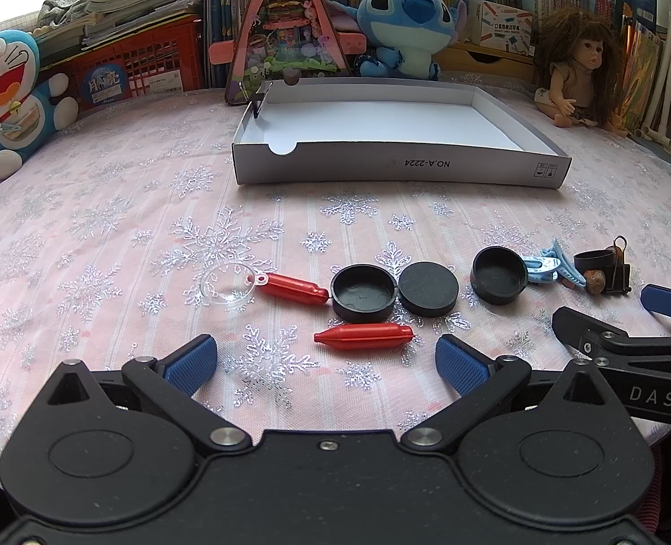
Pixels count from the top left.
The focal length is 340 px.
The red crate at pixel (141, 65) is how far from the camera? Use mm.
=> 410 mm
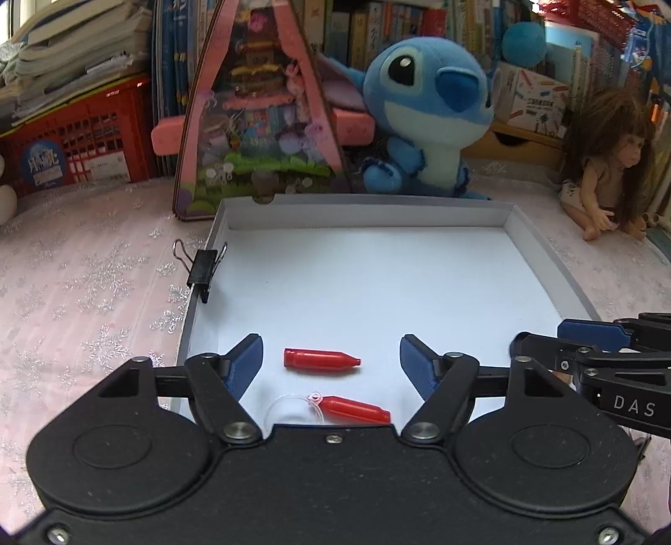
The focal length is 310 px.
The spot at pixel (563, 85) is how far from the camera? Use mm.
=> 333 mm
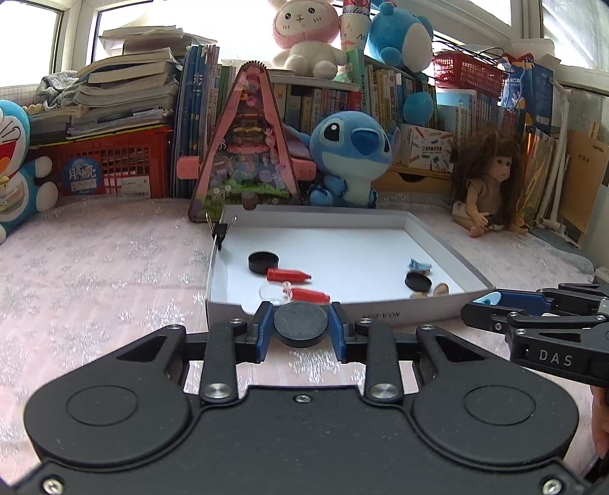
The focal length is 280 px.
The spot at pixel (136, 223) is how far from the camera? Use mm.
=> 378 mm
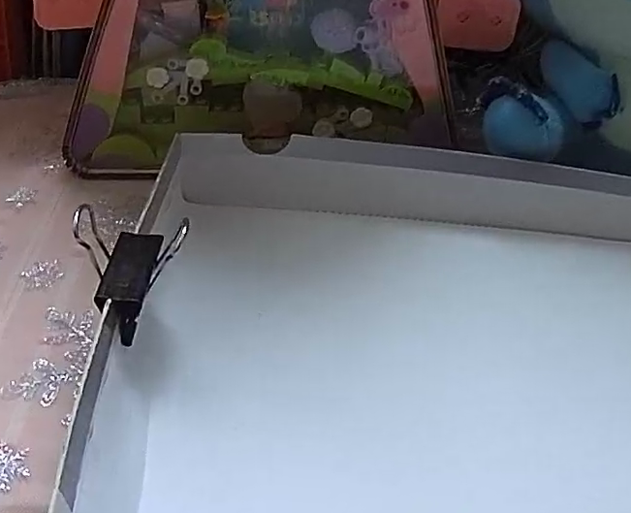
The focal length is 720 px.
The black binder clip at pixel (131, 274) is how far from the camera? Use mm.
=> 221 mm
